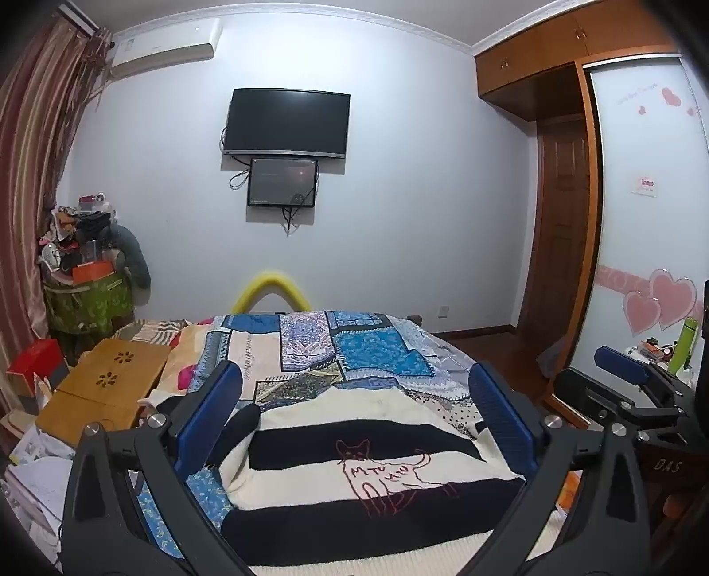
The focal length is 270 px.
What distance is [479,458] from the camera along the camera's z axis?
369mm

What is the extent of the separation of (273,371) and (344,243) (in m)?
1.13

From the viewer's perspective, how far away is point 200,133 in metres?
1.28

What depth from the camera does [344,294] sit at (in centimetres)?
180.6

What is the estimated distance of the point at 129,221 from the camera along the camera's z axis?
50.16 inches

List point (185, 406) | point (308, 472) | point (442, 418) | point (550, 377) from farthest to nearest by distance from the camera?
point (550, 377) > point (442, 418) > point (308, 472) > point (185, 406)

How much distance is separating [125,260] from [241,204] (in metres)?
0.82

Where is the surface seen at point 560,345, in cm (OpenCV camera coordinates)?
(141.0, 41.3, 145.6)

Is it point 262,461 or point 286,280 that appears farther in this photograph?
point 286,280

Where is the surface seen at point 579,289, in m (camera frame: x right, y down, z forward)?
(1.145, 0.019, 1.047)

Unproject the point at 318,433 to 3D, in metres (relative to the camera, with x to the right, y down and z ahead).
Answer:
(-0.062, 0.250, 0.413)

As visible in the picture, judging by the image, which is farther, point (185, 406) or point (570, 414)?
point (570, 414)

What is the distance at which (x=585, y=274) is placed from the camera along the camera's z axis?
1.00 meters

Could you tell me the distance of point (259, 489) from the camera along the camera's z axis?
0.901 feet

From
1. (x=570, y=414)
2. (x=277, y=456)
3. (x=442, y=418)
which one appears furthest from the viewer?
(x=570, y=414)

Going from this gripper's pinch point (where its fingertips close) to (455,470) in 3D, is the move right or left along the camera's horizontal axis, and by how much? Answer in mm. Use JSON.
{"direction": "right", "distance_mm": 145}

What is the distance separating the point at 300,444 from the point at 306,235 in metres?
1.39

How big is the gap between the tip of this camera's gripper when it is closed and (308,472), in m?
0.30

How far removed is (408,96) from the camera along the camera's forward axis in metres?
1.54

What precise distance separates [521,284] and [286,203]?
2.12 meters

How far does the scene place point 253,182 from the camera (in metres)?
1.39

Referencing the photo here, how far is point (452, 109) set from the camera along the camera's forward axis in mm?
1644

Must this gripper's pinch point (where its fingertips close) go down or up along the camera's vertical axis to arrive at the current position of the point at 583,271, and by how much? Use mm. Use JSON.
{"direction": "up", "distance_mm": 105}

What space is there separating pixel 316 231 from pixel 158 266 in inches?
41.91

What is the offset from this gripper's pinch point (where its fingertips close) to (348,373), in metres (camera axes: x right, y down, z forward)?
(-0.017, 0.179, 0.512)

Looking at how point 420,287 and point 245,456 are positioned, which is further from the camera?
point 420,287

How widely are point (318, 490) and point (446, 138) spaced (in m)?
2.07
